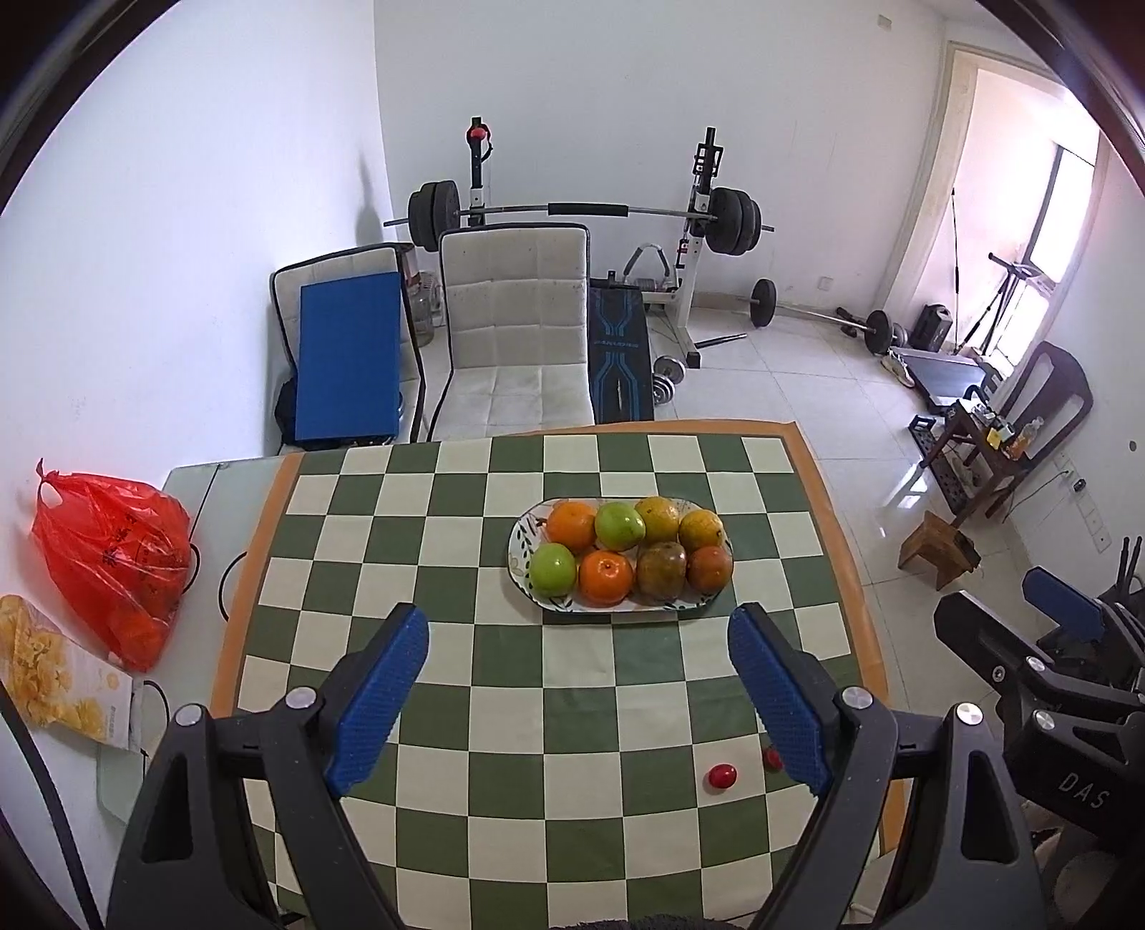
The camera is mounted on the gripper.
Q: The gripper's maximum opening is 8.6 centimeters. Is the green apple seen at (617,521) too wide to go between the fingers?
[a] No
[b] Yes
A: [a] No
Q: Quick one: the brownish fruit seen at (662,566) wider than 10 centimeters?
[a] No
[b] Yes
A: [a] No
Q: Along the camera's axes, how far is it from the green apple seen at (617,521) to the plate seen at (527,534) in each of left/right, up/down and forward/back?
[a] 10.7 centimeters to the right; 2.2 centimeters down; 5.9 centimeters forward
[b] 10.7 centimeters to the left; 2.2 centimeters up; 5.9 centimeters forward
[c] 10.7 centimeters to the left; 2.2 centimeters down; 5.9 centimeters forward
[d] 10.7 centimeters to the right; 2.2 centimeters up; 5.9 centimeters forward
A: [c] 10.7 centimeters to the left; 2.2 centimeters down; 5.9 centimeters forward
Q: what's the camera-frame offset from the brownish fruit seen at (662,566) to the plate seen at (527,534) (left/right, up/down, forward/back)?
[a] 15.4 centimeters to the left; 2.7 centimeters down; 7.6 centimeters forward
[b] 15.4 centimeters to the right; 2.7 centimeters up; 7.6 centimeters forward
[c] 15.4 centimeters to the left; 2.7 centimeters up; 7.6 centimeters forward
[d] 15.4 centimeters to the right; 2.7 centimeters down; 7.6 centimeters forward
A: [c] 15.4 centimeters to the left; 2.7 centimeters up; 7.6 centimeters forward
